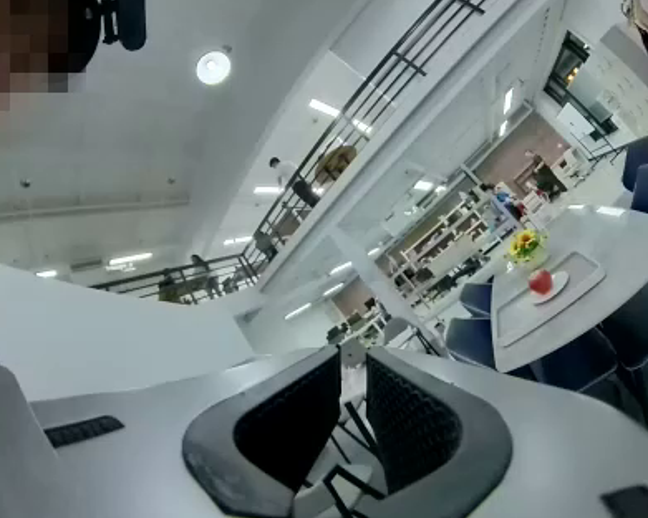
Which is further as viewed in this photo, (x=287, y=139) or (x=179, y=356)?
(x=287, y=139)

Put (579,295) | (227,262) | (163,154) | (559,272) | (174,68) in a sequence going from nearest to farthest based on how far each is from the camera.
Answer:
(579,295)
(559,272)
(174,68)
(163,154)
(227,262)

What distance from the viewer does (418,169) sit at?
4282mm

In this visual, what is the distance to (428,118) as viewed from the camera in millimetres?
2732

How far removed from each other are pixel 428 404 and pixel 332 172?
411.5 centimetres

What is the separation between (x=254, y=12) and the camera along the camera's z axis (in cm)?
258.7

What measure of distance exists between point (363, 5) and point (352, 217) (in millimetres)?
3643

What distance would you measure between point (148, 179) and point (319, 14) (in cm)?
419.5

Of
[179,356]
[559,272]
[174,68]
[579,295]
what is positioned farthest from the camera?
[174,68]

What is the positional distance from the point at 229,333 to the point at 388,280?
2.264 metres

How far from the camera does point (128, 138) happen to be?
330.9 cm

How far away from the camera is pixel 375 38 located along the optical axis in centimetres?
299.2

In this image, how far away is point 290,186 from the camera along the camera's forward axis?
434.4 centimetres

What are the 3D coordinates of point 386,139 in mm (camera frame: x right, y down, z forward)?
(823, -1586, 3032)

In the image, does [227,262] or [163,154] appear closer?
[163,154]

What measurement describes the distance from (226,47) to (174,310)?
365.8 cm

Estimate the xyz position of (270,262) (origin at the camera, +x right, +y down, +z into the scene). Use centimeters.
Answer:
(-106.2, 7.6, 504.4)

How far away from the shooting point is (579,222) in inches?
32.18

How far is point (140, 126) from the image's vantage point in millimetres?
3259

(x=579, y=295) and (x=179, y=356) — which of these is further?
(x=179, y=356)

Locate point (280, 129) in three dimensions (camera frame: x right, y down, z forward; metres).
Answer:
(-0.852, -2.391, 4.320)

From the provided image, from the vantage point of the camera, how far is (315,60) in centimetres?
348.9

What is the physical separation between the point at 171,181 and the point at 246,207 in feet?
5.695
